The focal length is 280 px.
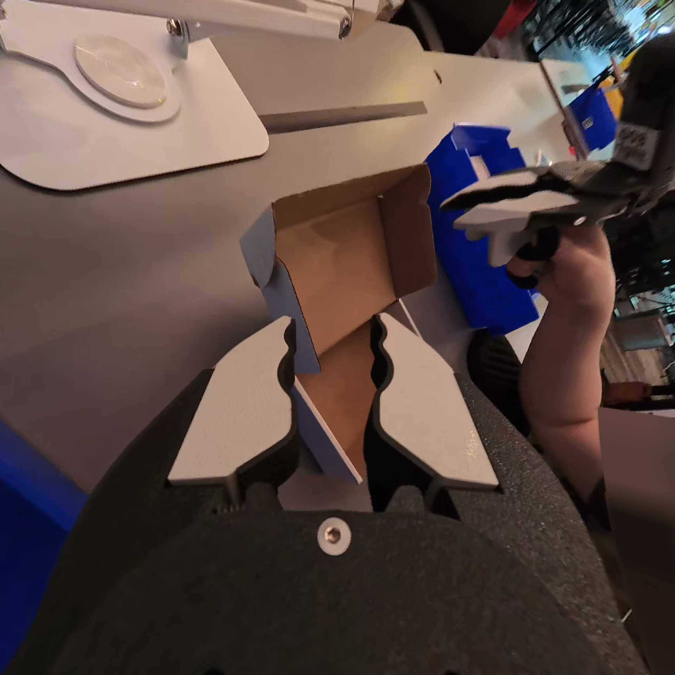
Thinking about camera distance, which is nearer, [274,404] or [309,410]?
[274,404]

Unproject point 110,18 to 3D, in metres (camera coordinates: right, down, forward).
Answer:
(-0.197, -0.277, 0.246)

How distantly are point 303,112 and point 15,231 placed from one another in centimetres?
32.8

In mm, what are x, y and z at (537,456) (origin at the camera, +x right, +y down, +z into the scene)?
(48, 28, 68)

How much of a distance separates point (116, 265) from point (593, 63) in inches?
271.50

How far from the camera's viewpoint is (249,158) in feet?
0.989

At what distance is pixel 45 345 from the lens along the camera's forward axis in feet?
0.602

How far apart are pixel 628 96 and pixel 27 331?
457mm

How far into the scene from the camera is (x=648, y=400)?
8.245 ft

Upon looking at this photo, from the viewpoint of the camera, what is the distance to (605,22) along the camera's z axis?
387.7cm

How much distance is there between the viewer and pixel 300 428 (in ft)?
0.837

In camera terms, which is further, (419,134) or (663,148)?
(419,134)

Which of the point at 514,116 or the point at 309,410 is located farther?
the point at 514,116

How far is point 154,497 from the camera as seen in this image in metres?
0.058

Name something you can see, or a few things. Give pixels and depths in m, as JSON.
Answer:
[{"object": "open mailer box", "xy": [343, 263], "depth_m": 0.240}, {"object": "blue bin", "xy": [475, 263], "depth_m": 0.420}]

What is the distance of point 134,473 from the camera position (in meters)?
0.062

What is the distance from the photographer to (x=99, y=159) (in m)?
0.220

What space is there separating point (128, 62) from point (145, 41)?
4.0 cm
